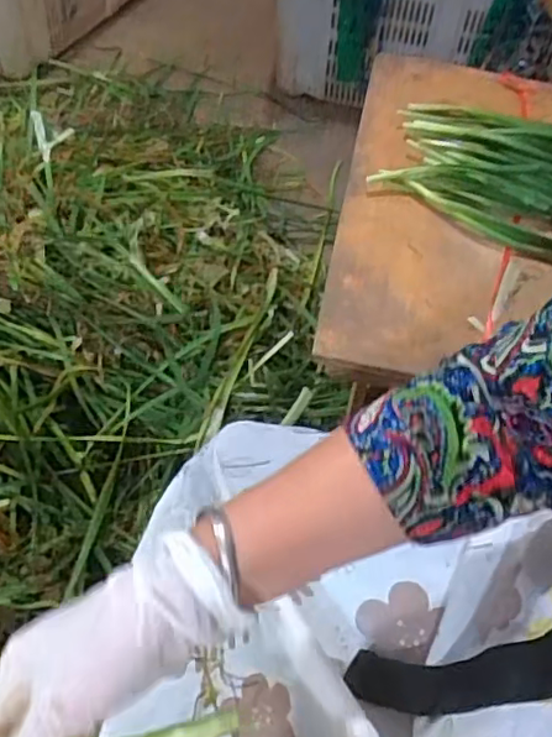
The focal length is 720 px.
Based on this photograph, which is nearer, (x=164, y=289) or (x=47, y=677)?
(x=47, y=677)

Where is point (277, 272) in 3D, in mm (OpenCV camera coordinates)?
(2, -146, 1083)

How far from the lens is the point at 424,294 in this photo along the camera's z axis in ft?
1.955

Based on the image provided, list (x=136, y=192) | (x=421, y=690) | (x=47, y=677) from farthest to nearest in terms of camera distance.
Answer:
(x=136, y=192)
(x=421, y=690)
(x=47, y=677)

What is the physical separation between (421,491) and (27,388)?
2.042 feet

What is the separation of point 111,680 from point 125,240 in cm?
66.8

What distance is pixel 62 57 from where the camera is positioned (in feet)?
4.400

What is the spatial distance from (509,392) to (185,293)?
652 millimetres

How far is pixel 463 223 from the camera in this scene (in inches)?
24.95

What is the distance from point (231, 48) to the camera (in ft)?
4.635

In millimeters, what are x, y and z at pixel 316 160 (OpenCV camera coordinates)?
(75, -379, 1294)

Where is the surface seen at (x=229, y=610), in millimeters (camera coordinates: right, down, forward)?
(-21, 108, 325)

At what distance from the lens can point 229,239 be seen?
1.043m

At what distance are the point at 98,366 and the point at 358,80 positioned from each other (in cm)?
75.8

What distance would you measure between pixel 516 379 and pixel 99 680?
0.227 meters

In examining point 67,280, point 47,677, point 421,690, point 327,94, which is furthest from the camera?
point 327,94

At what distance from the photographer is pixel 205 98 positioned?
133.1 centimetres

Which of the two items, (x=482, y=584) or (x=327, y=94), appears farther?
(x=327, y=94)

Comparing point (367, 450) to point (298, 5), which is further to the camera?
point (298, 5)

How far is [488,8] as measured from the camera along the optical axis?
3.664 feet

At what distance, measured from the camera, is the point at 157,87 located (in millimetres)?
1324

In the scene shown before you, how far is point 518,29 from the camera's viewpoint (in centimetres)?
111.0

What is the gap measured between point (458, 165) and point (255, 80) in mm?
842
